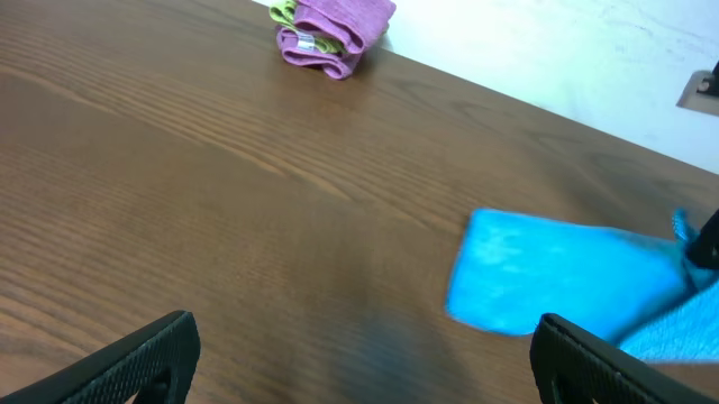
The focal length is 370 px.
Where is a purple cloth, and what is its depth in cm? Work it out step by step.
Pixel: (338, 65)
Edges: (277, 41), (353, 69)
Span in the image = √((353 − 277)² + (69 − 41)²) = 81 px
Actual span ≈ 10.0 cm
Depth = focal length × actual span ÷ span in the image = 370 × 10.0 ÷ 81 = 45.7 cm
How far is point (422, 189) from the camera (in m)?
0.36
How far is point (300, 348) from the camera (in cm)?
22.5
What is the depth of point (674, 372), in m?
0.29
